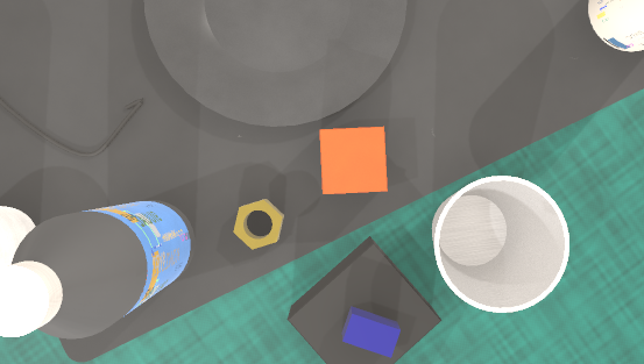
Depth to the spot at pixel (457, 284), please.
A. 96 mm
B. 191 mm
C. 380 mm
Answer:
C
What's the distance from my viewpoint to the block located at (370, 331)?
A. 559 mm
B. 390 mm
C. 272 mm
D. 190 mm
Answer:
B
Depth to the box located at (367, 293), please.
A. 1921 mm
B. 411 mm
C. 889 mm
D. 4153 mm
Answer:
B
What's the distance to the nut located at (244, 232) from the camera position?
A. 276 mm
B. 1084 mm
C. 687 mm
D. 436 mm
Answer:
D
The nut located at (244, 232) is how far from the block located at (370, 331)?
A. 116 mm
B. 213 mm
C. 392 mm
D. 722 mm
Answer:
A
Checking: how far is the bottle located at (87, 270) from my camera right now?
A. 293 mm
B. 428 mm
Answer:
A
